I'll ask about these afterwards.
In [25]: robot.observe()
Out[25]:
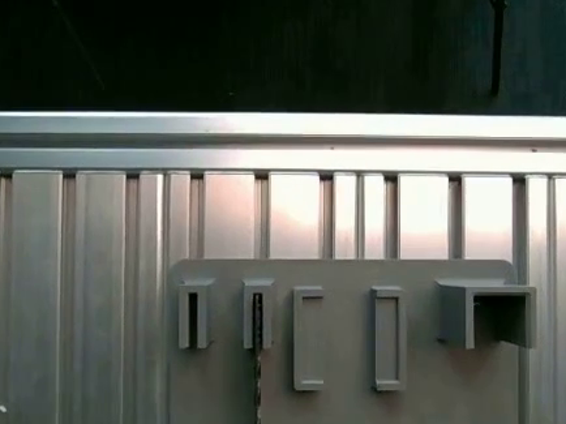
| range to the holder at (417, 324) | 309 mm |
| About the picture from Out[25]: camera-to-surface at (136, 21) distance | 1175 mm |
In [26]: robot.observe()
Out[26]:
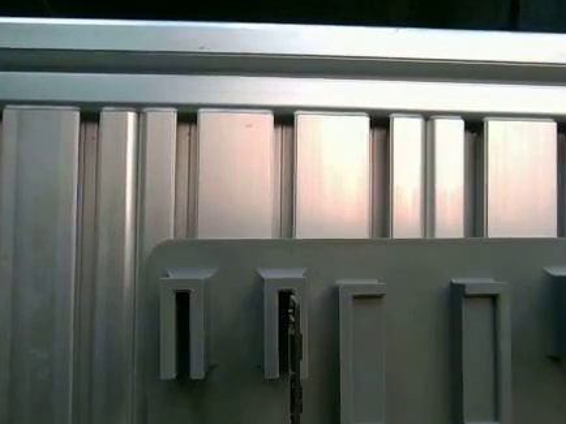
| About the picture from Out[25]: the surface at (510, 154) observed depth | 329 mm |
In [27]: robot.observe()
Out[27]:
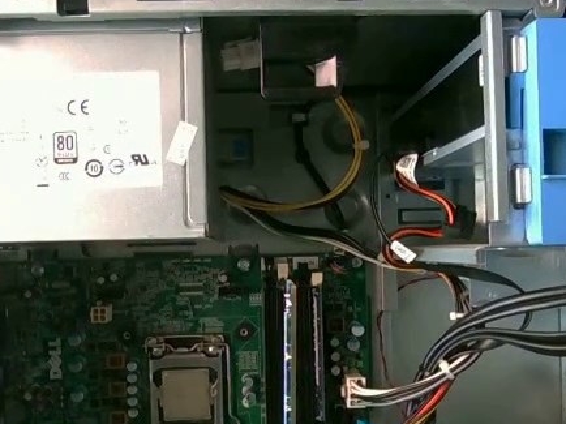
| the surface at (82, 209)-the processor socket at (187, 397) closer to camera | The surface at (82, 209) |
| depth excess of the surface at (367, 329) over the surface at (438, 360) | 47 mm |
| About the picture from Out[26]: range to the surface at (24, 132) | 207 mm |
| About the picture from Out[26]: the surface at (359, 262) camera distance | 204 mm |
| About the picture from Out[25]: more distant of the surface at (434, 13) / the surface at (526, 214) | The surface at (434, 13) |
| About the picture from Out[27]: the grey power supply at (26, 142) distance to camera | 188 mm |
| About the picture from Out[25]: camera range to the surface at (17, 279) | 307 mm |
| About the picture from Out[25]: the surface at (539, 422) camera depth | 312 mm |
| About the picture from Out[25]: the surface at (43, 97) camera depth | 1148 mm |
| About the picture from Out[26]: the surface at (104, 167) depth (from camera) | 208 mm |
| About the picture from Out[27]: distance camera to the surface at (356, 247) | 330 mm |
